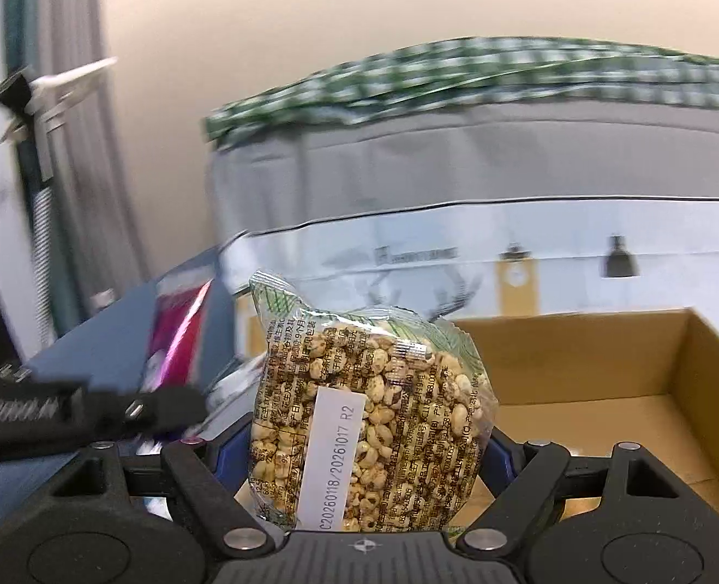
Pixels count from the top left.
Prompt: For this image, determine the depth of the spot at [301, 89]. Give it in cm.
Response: 64.0 cm

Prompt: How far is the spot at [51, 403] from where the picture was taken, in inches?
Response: 3.5 in

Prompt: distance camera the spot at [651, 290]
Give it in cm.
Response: 50.4 cm

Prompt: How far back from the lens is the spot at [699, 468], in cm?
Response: 24.5 cm

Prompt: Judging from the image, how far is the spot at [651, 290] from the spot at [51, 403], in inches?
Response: 26.5 in

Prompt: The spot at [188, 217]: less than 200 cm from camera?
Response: Yes

